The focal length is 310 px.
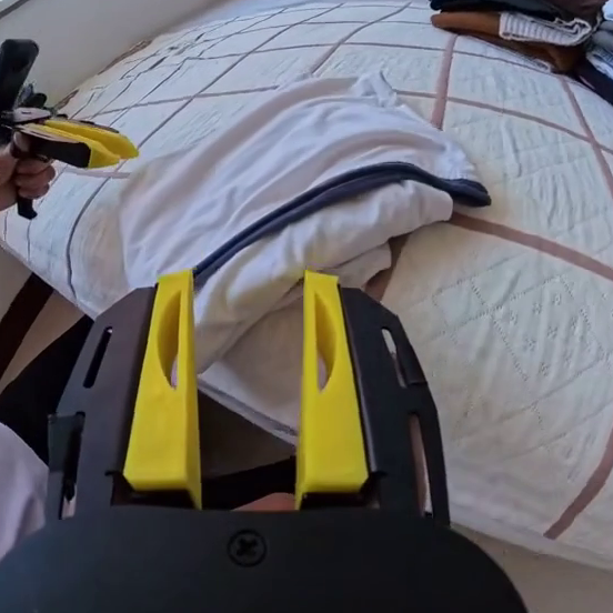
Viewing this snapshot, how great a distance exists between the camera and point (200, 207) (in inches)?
10.89

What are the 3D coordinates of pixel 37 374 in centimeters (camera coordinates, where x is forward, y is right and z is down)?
(37.3, -43.5, 11.1)

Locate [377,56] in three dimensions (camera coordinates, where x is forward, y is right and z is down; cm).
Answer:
(40.8, 13.0, -40.1)

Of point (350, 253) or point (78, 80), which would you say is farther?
point (78, 80)

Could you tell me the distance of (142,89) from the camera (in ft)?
1.900

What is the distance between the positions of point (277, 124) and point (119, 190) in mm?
221

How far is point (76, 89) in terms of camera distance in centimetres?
90.9

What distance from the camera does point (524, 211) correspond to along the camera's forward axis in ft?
0.711

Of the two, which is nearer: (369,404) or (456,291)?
(369,404)

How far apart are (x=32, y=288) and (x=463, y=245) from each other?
171.9 centimetres

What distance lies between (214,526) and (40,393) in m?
0.501

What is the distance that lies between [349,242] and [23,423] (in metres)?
0.479

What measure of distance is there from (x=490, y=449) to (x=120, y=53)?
74.01 inches

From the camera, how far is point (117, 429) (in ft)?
0.198

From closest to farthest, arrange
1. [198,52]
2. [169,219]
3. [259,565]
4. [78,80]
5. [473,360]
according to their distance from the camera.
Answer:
[259,565]
[473,360]
[169,219]
[198,52]
[78,80]

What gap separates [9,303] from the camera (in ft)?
3.368

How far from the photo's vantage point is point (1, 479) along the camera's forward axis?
18.6 centimetres

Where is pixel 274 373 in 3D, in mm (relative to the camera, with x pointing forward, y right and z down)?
(209, -21, 46)

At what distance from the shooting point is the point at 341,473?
0.063 metres

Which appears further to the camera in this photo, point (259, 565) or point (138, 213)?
point (138, 213)

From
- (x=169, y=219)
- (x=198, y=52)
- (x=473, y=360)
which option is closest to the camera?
(x=473, y=360)

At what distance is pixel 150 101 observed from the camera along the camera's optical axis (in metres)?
0.504

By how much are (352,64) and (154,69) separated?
2.064 ft
